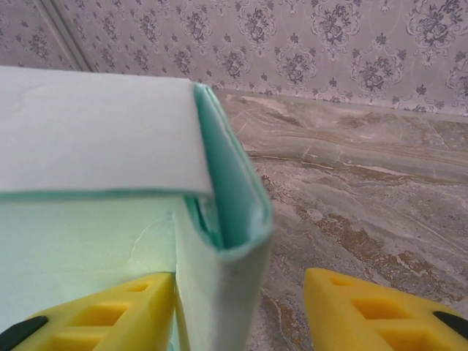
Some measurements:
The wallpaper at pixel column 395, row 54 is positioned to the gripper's right.
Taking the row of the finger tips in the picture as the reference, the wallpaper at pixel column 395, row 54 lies above it.
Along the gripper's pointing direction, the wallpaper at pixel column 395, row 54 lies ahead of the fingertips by 13 inches.
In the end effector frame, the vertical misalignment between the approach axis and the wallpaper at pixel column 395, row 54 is 2 inches up.
